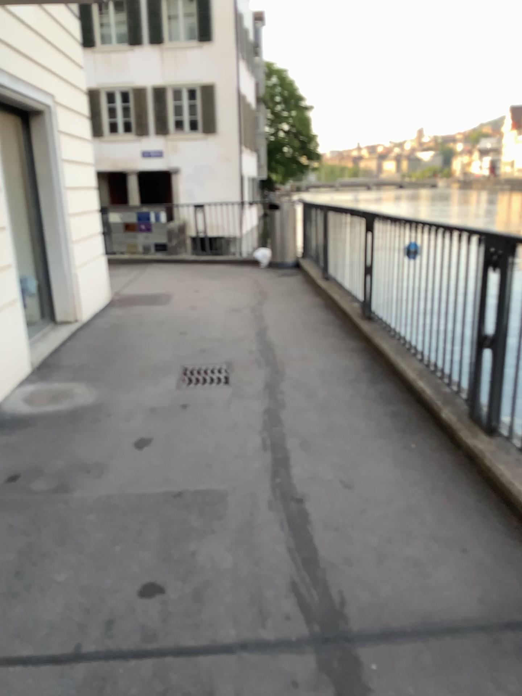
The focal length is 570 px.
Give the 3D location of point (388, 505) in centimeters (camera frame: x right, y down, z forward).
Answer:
(56, 71, 254)

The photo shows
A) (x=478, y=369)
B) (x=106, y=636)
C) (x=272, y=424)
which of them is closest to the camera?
(x=106, y=636)

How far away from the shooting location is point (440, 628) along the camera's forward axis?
6.06 ft

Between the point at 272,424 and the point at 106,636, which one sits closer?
the point at 106,636

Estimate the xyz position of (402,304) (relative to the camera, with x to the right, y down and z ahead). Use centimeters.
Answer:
(106, -31, 432)

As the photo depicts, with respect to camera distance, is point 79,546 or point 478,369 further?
point 478,369

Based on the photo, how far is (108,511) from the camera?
2564mm

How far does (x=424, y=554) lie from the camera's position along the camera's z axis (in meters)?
2.20

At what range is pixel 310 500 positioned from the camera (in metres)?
2.60

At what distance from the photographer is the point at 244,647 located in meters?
1.79

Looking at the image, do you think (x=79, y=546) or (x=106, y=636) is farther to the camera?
(x=79, y=546)

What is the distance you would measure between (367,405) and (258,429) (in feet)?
2.54

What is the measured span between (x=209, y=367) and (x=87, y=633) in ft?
9.41

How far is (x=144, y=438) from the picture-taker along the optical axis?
3.33 m

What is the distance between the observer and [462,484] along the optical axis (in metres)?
2.69

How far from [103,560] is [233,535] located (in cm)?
52

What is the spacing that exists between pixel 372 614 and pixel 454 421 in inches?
56.7

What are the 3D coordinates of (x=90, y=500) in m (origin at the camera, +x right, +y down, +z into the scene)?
(-0.80, 0.72, 2.66)

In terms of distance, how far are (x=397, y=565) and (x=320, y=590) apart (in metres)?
0.32

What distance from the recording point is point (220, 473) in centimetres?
289

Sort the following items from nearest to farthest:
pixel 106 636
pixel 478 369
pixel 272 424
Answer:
pixel 106 636 < pixel 478 369 < pixel 272 424

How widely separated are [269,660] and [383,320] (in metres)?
3.50

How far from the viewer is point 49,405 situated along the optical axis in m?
3.85
